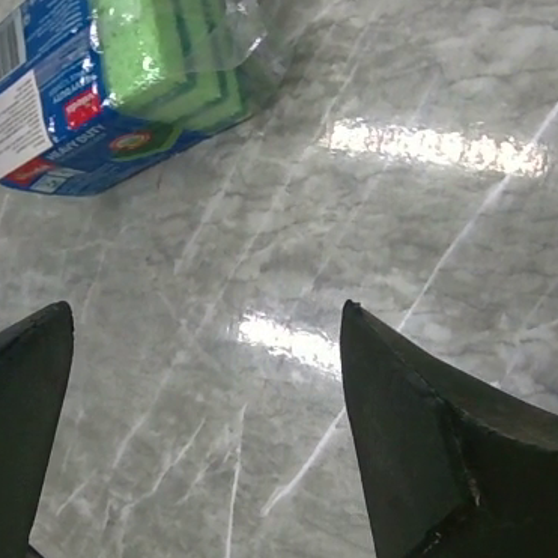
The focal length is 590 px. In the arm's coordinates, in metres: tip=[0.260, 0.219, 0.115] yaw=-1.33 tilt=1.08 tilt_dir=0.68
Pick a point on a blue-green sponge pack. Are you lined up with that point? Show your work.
Blue-green sponge pack: at (140, 53)
Spot straight below the gripper: (382, 304)
Error right in the image ≈ -0.063 m
Error up in the image ≈ 0.095 m
Image right, in the arm's axes = (cos(yaw), sin(yaw)) = (cos(-1.33), sin(-1.33)) = (0.238, -0.971)
Image up, in the arm's axes = (-sin(yaw), cos(yaw)) = (0.971, 0.238)
Move = error right · image right + error up · image up = -0.063 · (0.238, -0.971) + 0.095 · (0.971, 0.238) = (0.077, 0.084) m
Target = tip + move = (0.260, 0.219) + (0.077, 0.084) = (0.337, 0.303) m
Distance to move = √(0.077² + 0.084²) = 0.114 m
Lined up (within 0.02 m)? 0.114 ≥ 0.02, so no
